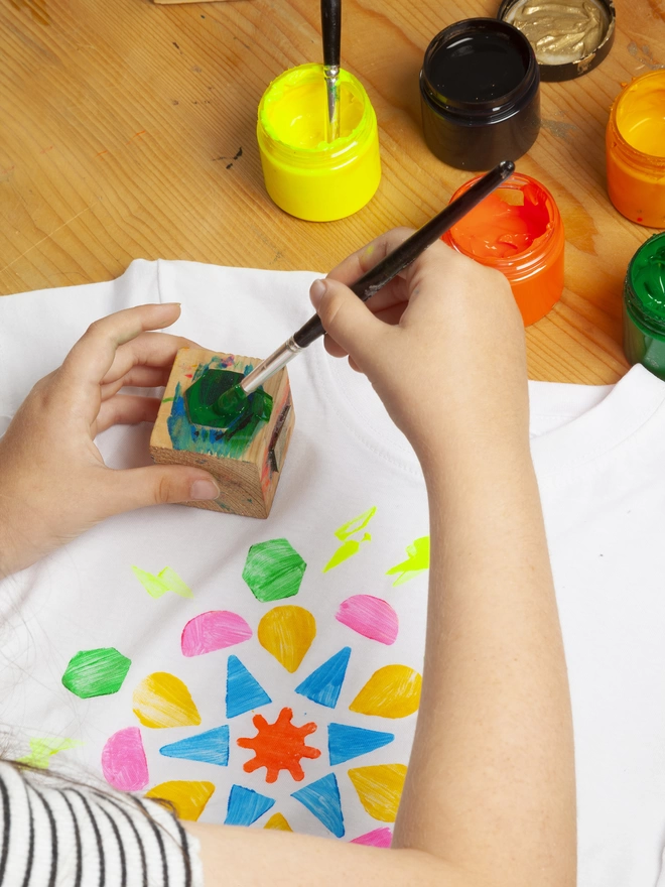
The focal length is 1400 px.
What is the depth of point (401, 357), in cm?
44.9
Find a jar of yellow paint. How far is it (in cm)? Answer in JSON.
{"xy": [307, 149], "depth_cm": 55.6}
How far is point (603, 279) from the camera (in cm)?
56.1
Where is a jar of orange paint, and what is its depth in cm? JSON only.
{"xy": [517, 241], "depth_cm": 55.5}
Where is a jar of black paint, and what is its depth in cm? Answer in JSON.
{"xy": [481, 95], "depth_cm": 56.3}
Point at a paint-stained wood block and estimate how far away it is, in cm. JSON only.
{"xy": [223, 447], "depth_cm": 50.9}
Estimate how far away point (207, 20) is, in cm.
62.9
